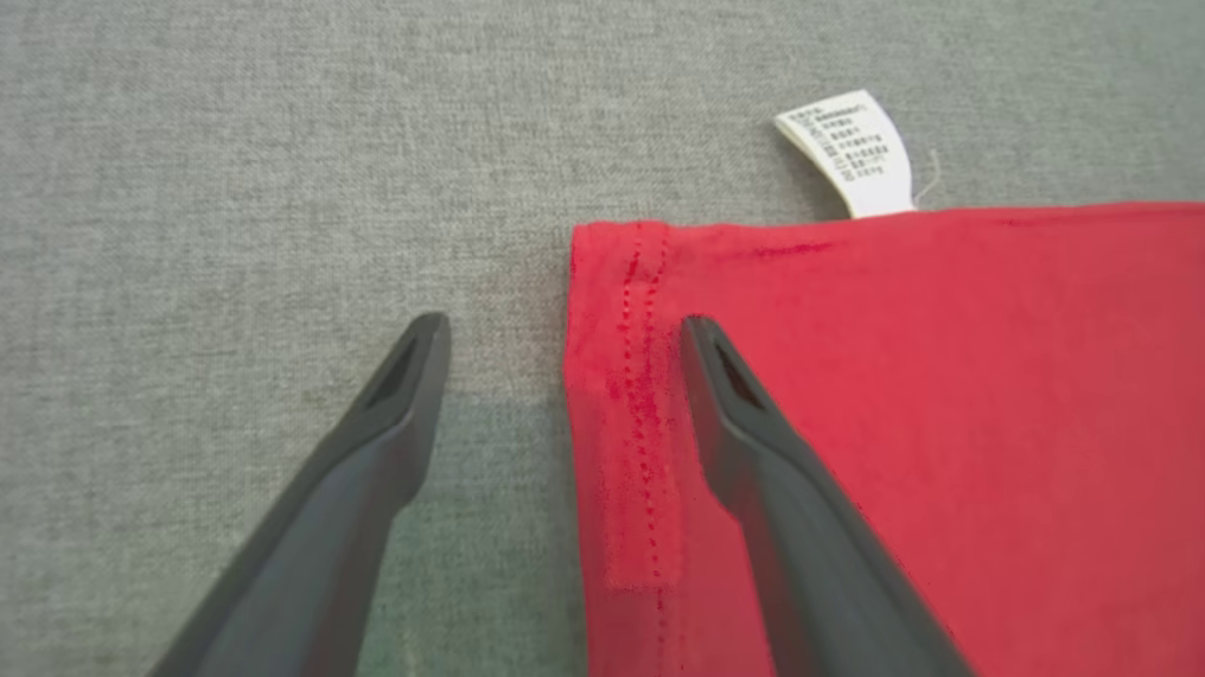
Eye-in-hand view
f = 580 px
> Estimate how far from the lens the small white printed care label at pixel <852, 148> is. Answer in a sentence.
The small white printed care label at pixel <852, 148> sits 12.7 cm from the camera.
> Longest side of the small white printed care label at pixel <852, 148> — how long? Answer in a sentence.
The object referred to as the small white printed care label at pixel <852, 148> is roughly 3.2 cm long.
